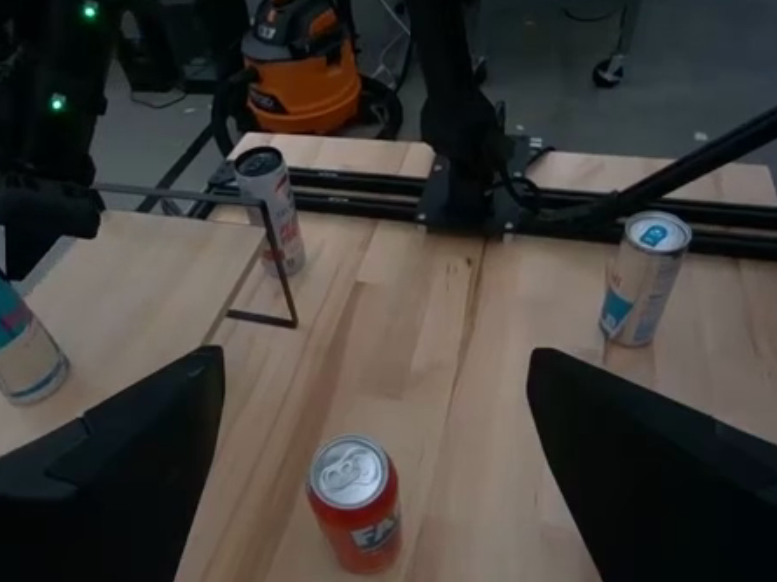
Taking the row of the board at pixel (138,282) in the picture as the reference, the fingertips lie below it.
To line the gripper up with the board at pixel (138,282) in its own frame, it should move 0.188 m to the left and 0.125 m down.
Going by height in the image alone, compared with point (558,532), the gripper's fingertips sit higher.
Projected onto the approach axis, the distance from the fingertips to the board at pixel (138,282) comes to 0.389 m.
